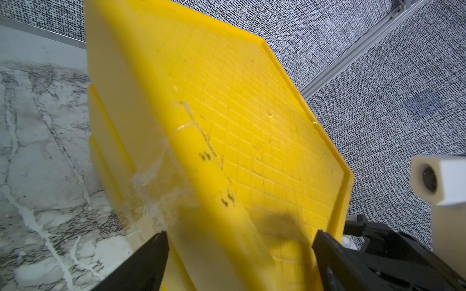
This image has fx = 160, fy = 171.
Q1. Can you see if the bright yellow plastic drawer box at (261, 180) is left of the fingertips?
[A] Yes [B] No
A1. [B] No

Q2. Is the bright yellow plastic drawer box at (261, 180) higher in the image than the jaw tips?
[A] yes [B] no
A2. [A] yes

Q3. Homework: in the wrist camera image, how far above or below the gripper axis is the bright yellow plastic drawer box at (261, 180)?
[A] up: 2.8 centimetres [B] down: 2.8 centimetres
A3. [A] up: 2.8 centimetres

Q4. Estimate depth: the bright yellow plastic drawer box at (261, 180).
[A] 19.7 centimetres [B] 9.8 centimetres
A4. [B] 9.8 centimetres

